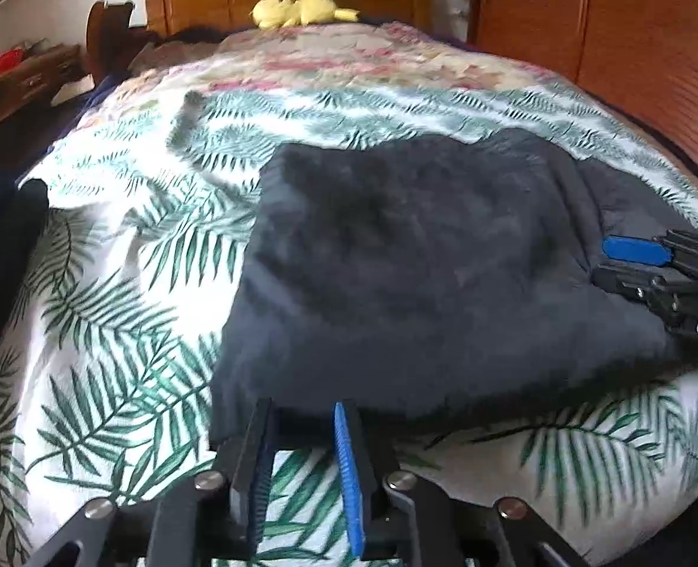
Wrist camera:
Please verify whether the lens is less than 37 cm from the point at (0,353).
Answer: Yes
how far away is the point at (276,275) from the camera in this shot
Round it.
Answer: 17 cm or so.
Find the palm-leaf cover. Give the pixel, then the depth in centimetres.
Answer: (105,303), 21 cm
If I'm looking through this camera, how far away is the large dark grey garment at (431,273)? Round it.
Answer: Somewhere near 18 cm.
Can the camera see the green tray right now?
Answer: No
